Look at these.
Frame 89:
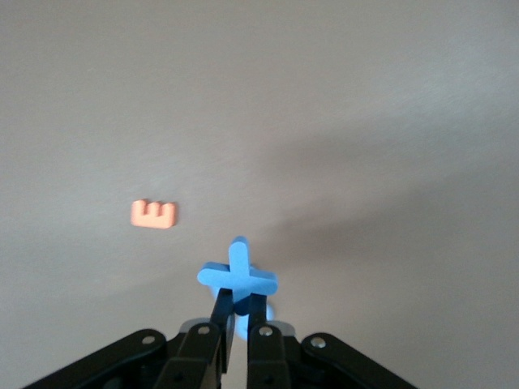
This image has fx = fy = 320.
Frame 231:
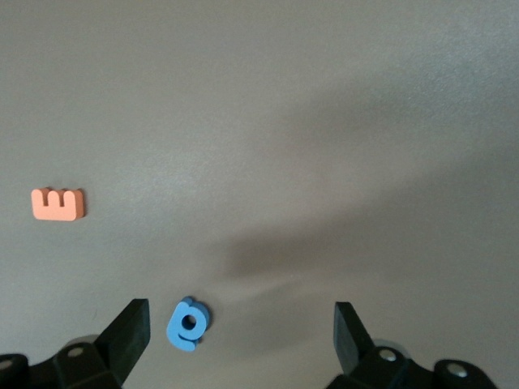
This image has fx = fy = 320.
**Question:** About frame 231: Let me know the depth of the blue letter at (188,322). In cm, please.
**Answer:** ~21.2 cm

